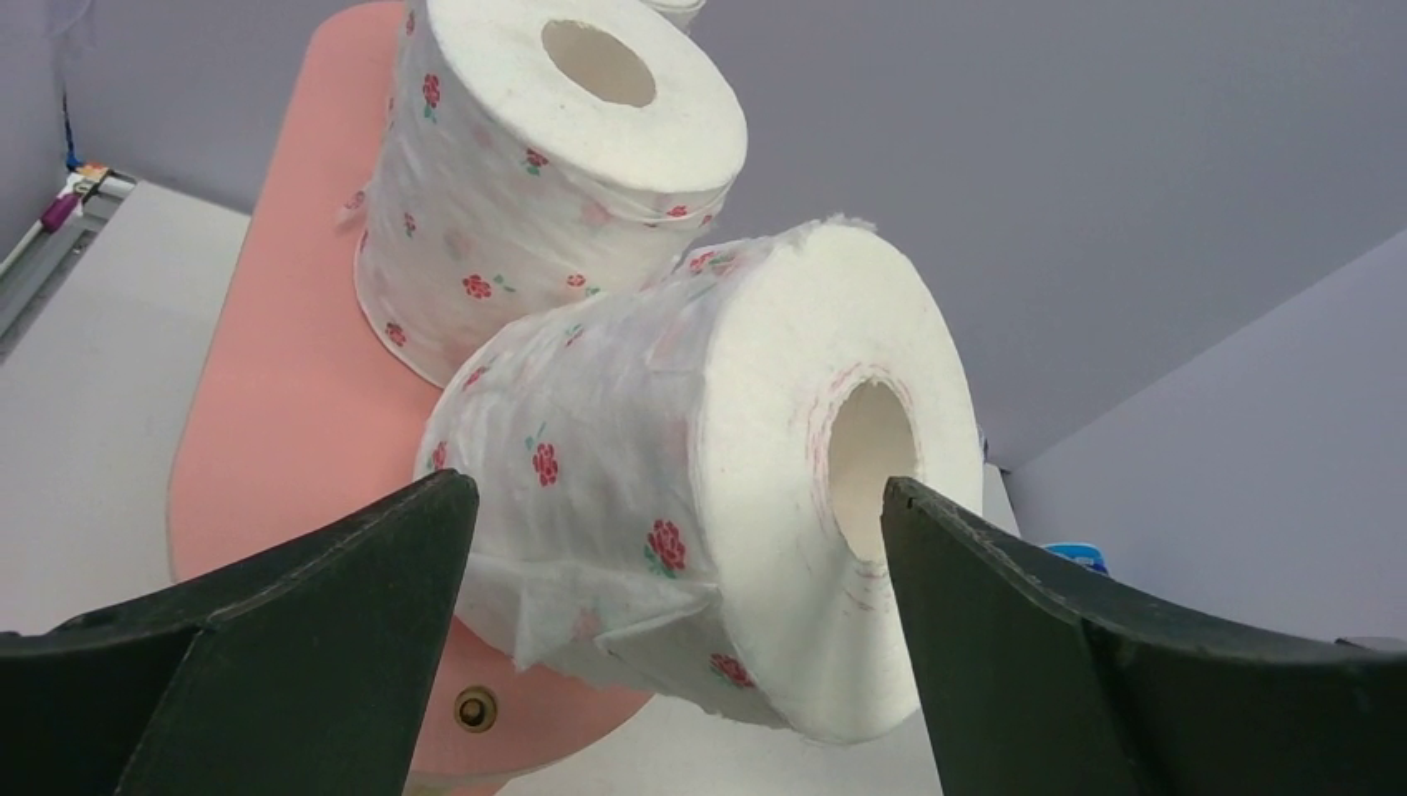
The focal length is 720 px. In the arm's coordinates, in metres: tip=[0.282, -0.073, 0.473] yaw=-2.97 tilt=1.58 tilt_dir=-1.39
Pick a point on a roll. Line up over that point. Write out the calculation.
Roll: at (564, 148)
Going straight down, the gripper lands at: (675, 488)
Offset right in the image: about -0.041 m
Offset up in the image: about 0.087 m
Image right, in the arm's axes = (cos(yaw), sin(yaw)) = (cos(-2.97), sin(-2.97)) = (-0.985, -0.171)
Image up, in the arm's axes = (-sin(yaw), cos(yaw)) = (0.171, -0.985)
Move = offset right * image right + offset up * image up = -0.041 * (-0.985, -0.171) + 0.087 * (0.171, -0.985) = (0.055, -0.079) m
Goal = tip + move = (0.282, -0.073) + (0.055, -0.079) = (0.337, -0.152) m
Distance to move = sqrt(0.055^2 + (-0.079)^2) = 0.096 m
Already lined up (within 0.02 m)? 0.096 >= 0.02, so no
